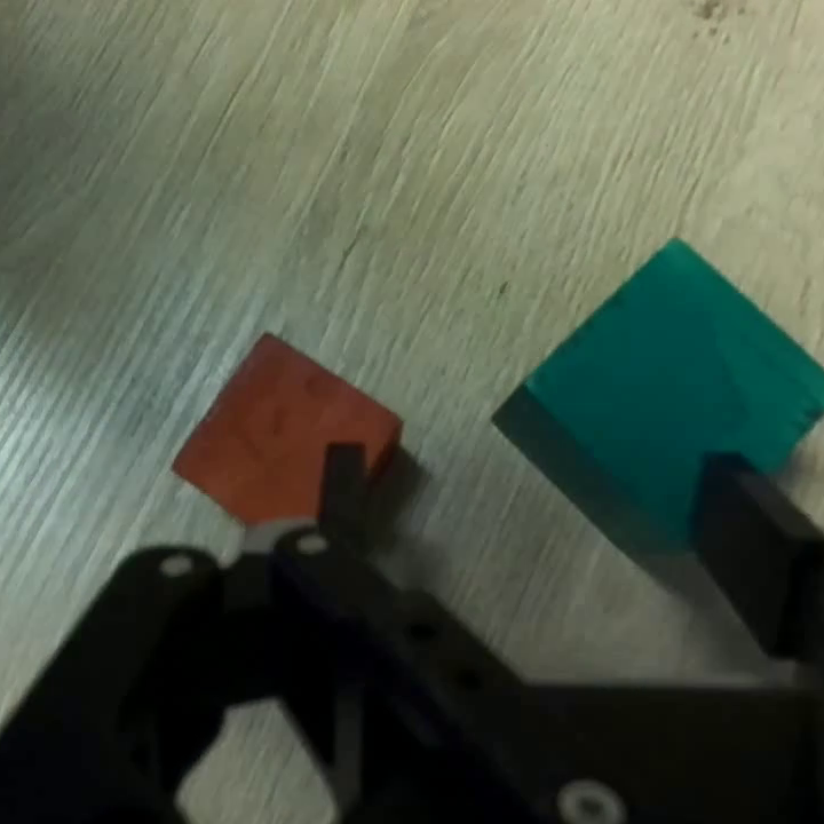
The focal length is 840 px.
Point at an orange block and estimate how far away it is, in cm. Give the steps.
Pixel: (266, 422)
Endpoints: (238, 522), (339, 377)
Size in the image = sqrt((339 - 238)^2 + (522 - 377)^2) = 177 px
True size: about 3.9 cm
Depth = focal length * true size / size in the image = 840 * 3.9 / 177 = 18.5 cm
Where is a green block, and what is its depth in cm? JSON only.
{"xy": [671, 389], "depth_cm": 17.9}
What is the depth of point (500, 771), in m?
0.074
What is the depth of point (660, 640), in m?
0.218
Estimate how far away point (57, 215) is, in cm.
24.1
